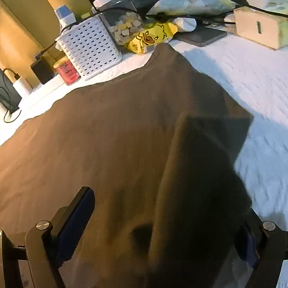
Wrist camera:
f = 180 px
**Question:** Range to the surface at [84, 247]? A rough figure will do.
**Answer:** 5 inches

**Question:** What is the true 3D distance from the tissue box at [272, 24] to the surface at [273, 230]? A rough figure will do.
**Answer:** 9 inches

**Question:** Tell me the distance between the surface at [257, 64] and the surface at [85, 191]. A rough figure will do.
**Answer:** 9 inches

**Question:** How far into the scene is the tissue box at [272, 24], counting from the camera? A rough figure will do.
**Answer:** 6 inches

